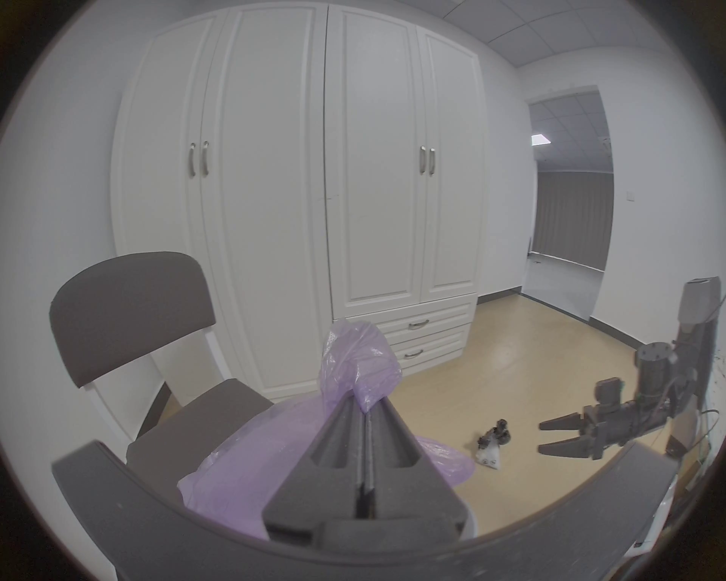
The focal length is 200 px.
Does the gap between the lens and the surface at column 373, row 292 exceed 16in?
Yes.
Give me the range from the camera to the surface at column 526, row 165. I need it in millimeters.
About 1527mm.
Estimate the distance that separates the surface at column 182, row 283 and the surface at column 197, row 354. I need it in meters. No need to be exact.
About 0.45m.
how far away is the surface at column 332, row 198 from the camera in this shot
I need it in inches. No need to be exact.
About 24in.
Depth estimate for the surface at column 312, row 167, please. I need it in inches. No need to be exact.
About 22in.
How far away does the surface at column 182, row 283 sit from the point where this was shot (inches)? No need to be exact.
About 14in.
